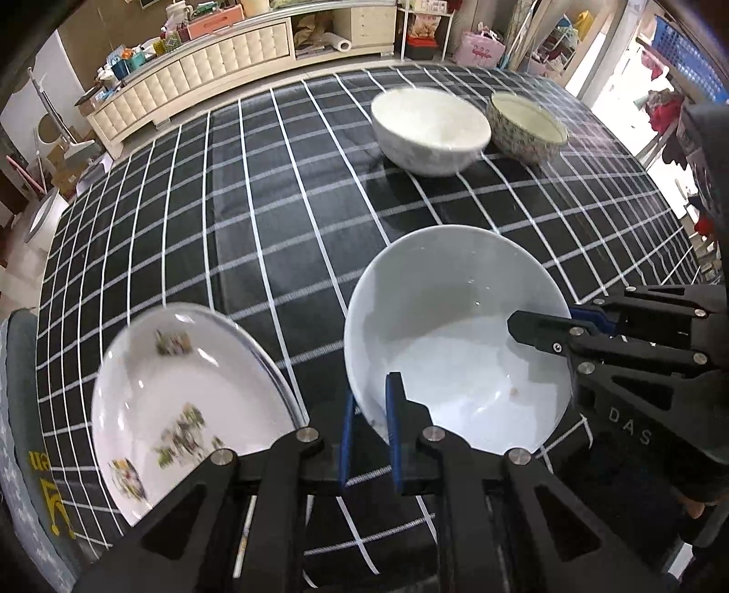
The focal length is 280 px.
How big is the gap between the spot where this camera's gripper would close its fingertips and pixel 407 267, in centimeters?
5.7

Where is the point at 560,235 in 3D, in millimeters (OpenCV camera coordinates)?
(196, -73, 229)

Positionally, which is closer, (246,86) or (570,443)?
(570,443)

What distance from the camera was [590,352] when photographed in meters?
0.089

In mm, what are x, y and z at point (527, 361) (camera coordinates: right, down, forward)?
(91, 31, 139)

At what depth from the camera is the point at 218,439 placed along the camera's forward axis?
142 millimetres

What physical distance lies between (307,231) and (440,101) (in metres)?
0.193

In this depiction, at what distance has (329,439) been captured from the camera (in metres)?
0.077

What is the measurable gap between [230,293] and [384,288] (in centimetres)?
13.5

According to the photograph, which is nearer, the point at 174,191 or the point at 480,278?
the point at 480,278

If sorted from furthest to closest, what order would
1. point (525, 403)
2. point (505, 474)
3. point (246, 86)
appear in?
point (246, 86), point (525, 403), point (505, 474)

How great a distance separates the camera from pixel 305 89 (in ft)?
0.996

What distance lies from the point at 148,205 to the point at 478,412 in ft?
1.225

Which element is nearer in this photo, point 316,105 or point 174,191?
point 174,191

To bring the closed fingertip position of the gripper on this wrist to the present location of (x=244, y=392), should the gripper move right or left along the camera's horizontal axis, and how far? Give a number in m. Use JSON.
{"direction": "left", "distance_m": 0.075}

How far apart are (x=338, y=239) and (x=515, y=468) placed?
19.6 centimetres

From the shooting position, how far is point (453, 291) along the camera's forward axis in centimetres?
14.8

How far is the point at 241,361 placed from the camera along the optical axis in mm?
139

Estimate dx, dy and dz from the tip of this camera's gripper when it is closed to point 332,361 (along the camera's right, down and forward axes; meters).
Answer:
(-0.024, 0.003, 0.055)

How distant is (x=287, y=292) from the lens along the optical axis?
0.201m

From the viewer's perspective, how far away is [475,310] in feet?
0.497

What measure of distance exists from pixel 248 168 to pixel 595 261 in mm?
380

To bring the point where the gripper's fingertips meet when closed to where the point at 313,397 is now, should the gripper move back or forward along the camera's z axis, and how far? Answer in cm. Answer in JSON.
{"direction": "forward", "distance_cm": 4.6}

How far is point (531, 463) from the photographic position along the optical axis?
58 millimetres

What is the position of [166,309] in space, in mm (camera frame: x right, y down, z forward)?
(-129, 2, 144)

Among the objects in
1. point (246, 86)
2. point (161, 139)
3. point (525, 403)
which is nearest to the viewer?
point (525, 403)

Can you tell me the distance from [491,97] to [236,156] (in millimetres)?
293
